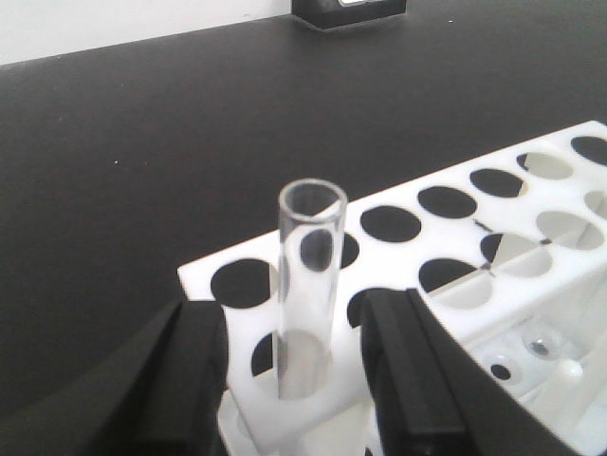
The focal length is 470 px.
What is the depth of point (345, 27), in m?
0.651
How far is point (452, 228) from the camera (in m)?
0.176
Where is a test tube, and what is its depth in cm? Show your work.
Location: (313, 204)
Endpoints: (278, 288), (335, 289)
Span in pixels = √((335 − 278)² + (289 − 288)²) = 57 px
True span ≈ 1.4 cm
Depth = focal length × true span ÷ span in pixels = 470 × 1.4 ÷ 57 = 11.5 cm
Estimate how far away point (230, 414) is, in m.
0.214
